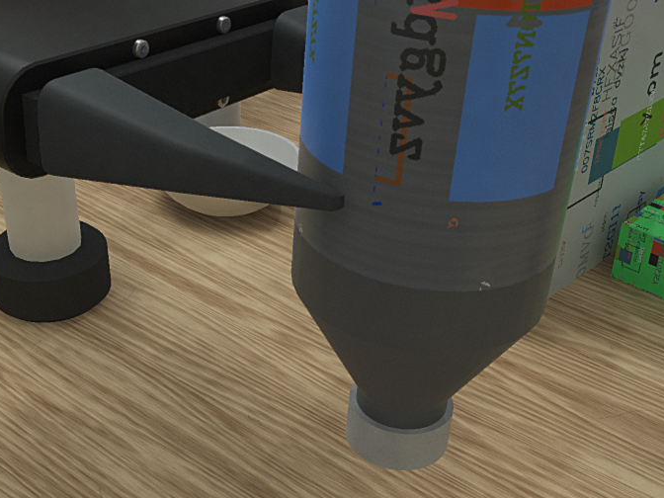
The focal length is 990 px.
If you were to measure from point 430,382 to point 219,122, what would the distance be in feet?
1.73

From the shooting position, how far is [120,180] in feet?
0.78

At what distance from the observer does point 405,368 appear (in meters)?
0.24

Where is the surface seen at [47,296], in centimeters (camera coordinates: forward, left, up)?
(55.7, 16.0, -2.7)

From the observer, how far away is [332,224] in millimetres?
229

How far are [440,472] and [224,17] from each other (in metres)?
0.27

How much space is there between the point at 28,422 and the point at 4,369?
4.8cm

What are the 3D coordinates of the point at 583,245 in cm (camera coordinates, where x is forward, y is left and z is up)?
(61.2, -15.6, 0.2)

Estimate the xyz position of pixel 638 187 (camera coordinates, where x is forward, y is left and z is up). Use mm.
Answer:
(640, -199, 40)

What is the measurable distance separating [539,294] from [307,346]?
0.33 meters

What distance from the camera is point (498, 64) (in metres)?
0.20

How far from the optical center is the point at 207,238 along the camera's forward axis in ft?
2.15

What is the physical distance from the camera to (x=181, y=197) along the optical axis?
0.65m

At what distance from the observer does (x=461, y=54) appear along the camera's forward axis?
0.20 m

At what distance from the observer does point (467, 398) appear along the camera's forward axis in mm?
523

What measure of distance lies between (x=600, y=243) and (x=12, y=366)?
36.3cm

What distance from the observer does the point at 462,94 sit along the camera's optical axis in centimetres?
20.2
